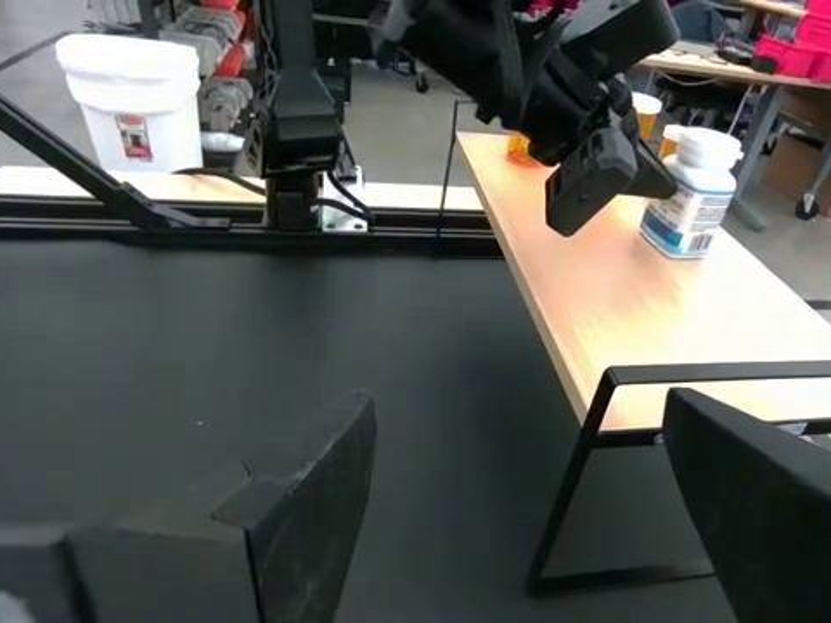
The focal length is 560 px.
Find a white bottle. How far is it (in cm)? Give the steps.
Pixel: (682, 218)
Edge pixels: (670, 254), (714, 133)
Apparent size = √((714 - 670)² + (254 - 133)²) = 129 px
Actual size ≈ 8.9 cm
Depth = focal length × actual size / apparent size = 560 × 8.9 / 129 = 38.6 cm
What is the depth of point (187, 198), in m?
0.654
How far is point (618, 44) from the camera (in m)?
0.316
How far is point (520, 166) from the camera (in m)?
0.509
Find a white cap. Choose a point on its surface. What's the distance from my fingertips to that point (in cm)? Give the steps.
Where the fingertips would meet: at (519, 409), depth ≈ 10.9 cm
White cap: at (710, 147), depth ≈ 38.0 cm
Forward = object depth - fingertip depth = 38.0 - 10.9 = 27.1 cm
Right of the fingertips ≈ 15.7 cm
Down from the fingertips ≈ -13.2 cm
Straight-line distance = √(forward² + right² + down²) = √(27.1² + 15.7² + (-13.2)²) = 34.0 cm
